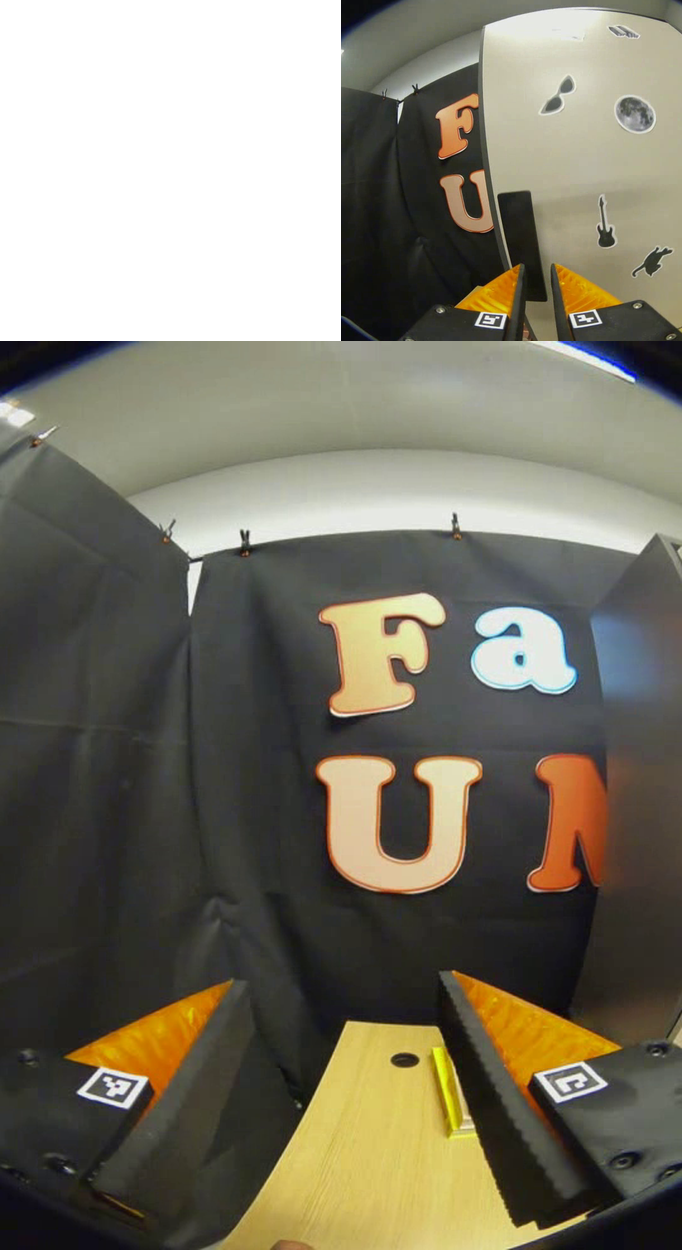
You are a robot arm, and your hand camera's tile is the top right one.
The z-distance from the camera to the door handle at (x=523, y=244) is 13 cm.
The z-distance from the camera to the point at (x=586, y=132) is 12 cm.
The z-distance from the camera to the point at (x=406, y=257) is 41 cm.
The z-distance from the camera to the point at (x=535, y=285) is 12 cm.
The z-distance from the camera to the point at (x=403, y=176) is 45 cm.
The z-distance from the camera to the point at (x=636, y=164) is 11 cm.
